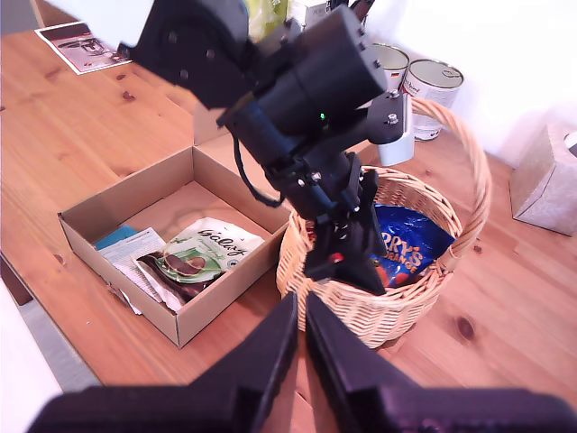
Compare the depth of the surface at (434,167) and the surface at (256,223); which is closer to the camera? The surface at (256,223)
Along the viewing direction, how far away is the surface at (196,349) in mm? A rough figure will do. ~443 mm
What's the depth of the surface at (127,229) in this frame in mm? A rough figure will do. ~540 mm
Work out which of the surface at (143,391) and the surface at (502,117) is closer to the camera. The surface at (143,391)
